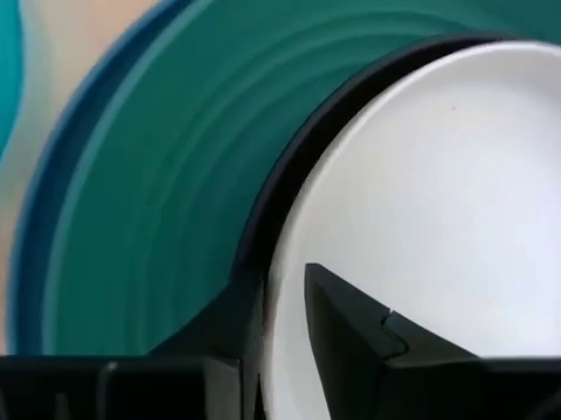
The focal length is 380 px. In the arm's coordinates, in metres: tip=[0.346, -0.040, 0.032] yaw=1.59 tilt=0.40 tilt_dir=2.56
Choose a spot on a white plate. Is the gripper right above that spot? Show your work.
White plate: pixel (458, 210)
Where the gripper would land: (284, 273)
Error right in the image: about 0.075 m
Error up in the image: about 0.019 m
Image right, in the arm's axes = (cos(yaw), sin(yaw)) = (cos(1.59), sin(1.59)) = (-0.019, 1.000)
Image up, in the arm's axes = (-sin(yaw), cos(yaw)) = (-1.000, -0.019)
Move = error right * image right + error up * image up = 0.075 * (-0.019, 1.000) + 0.019 * (-1.000, -0.019) = (-0.020, 0.075) m
Goal = tip + move = (0.346, -0.040) + (-0.020, 0.075) = (0.326, 0.035) m
Length of the move = sqrt((-0.020)^2 + 0.075^2) = 0.078 m
Lined up (within 0.02 m)? 0.078 >= 0.02, so no
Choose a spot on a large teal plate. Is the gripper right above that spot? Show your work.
Large teal plate: pixel (250, 58)
Where the gripper would land: (284, 273)
Error right in the image: about -0.004 m
Error up in the image: about 0.075 m
Image right, in the arm's axes = (cos(yaw), sin(yaw)) = (cos(1.59), sin(1.59)) = (-0.019, 1.000)
Image up, in the arm's axes = (-sin(yaw), cos(yaw)) = (-1.000, -0.019)
Move = error right * image right + error up * image up = -0.004 * (-0.019, 1.000) + 0.075 * (-1.000, -0.019) = (-0.075, -0.005) m
Goal = tip + move = (0.346, -0.040) + (-0.075, -0.005) = (0.271, -0.045) m
Length of the move = sqrt((-0.075)^2 + (-0.005)^2) = 0.075 m
Lined up (within 0.02 m)? 0.075 >= 0.02, so no
